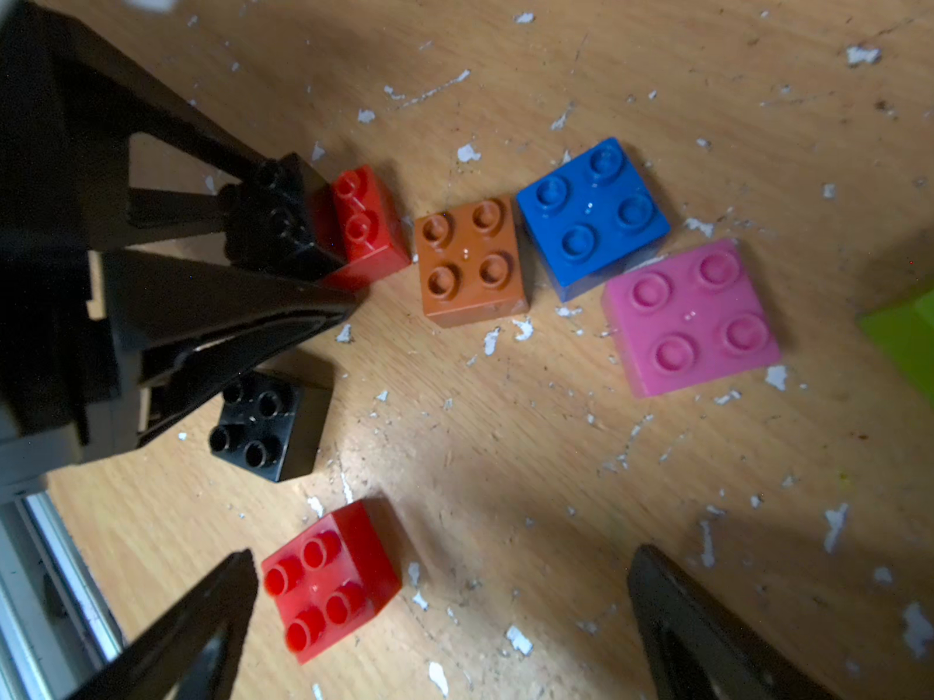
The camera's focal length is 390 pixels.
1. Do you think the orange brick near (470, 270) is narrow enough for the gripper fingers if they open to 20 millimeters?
No.
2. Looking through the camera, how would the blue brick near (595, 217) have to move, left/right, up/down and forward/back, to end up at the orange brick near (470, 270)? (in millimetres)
left by 34, then down by 12, then forward by 9
